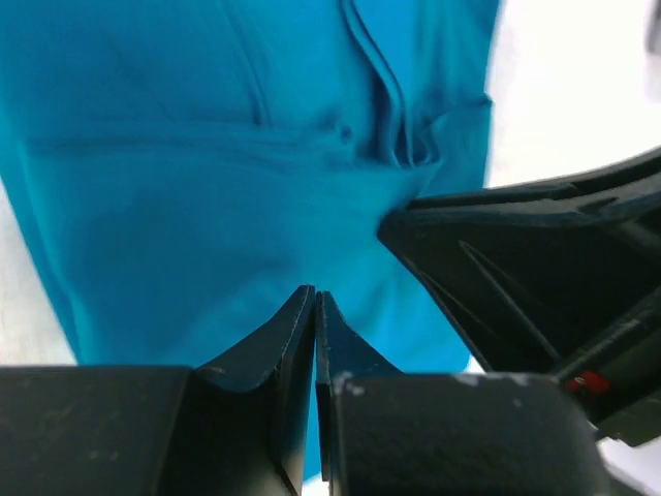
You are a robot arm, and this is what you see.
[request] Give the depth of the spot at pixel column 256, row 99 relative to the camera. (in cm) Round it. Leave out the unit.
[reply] 15
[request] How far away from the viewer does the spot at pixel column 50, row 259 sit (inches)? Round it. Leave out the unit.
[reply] 5
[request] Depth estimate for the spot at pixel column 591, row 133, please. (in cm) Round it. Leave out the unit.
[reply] 31
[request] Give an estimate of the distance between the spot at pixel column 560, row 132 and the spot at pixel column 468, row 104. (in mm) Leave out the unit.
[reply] 119
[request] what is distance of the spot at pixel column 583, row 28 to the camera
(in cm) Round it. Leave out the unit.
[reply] 26
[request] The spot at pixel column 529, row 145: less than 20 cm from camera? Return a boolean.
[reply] false
